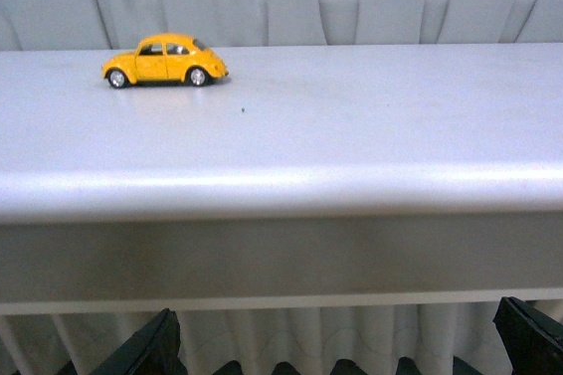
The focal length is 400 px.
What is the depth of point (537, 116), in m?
0.310
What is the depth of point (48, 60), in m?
0.528
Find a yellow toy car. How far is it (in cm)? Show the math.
Position in the image: (176, 58)
Edges: (107, 61), (219, 58)
Span in the image = sqrt((219 - 107)^2 + (61 - 58)^2) = 112 px
True span ≈ 11.0 cm
Depth = focal length * true span / span in the image = 400 * 11.0 / 112 = 39.3 cm
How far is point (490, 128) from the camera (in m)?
0.284
